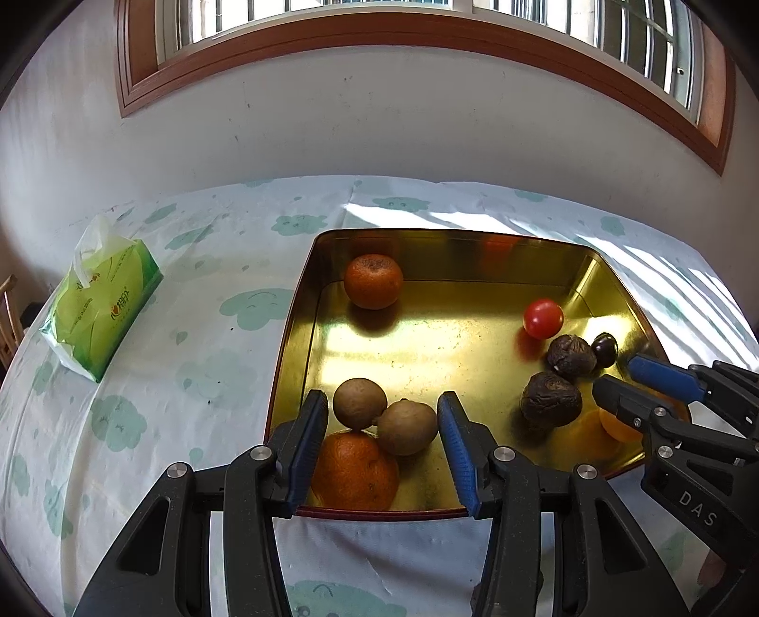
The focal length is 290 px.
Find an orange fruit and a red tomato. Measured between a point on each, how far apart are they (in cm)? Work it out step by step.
Orange fruit: pixel (373, 279), depth ≈ 19.5 cm
Red tomato: pixel (544, 315), depth ≈ 17.8 cm
Difference across the image ≈ 11.9 cm
Depth difference = 19.5 − 17.8 = 1.7 cm
Total distance = √(difference across the image² + depth difference²) = √(11.9² + 1.7²) = 12.0 cm
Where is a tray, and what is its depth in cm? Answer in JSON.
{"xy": [454, 332], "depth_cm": 20.1}
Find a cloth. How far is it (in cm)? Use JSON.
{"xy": [185, 386], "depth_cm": 16.6}
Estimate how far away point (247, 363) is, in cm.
18.1
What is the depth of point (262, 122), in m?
0.428
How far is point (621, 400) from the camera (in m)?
0.103
